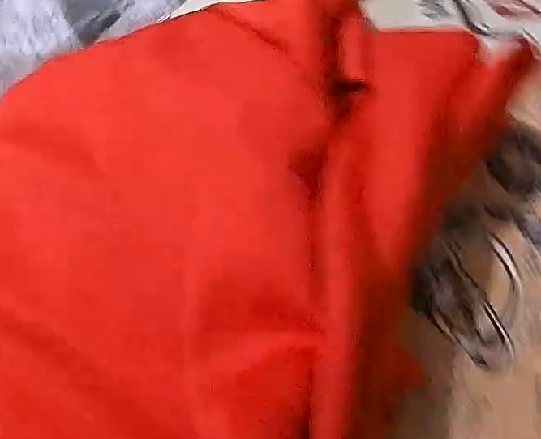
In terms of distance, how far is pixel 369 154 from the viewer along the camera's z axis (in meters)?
0.149

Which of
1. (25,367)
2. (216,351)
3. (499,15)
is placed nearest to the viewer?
(216,351)

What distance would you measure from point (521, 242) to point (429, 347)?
0.055m

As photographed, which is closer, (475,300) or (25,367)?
(25,367)

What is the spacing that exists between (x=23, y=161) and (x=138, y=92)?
0.204 ft

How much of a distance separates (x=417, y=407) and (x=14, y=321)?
0.453 feet

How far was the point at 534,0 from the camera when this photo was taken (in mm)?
273

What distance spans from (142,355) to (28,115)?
158 mm

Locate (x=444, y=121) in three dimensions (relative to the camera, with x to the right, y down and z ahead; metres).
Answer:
(0.055, -0.034, 0.154)

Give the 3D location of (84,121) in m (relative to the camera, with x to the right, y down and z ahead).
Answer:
(-0.079, -0.044, 0.200)

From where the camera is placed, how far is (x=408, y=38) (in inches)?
7.18

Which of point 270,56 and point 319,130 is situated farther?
point 270,56

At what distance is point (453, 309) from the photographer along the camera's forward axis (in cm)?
16.2

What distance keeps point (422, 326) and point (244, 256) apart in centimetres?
7.2

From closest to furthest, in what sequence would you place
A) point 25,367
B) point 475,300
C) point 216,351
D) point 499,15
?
point 216,351 < point 25,367 < point 475,300 < point 499,15

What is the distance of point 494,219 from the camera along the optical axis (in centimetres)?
18.0

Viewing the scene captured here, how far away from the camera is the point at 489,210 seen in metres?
0.183

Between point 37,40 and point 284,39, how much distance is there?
0.470 metres

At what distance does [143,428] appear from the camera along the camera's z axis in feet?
0.390

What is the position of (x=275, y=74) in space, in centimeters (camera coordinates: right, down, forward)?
(0.0, -5.0, 16.8)

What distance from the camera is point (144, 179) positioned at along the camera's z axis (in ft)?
0.542

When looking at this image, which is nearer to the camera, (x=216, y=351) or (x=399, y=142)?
(x=216, y=351)

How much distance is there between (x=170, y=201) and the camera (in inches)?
6.11
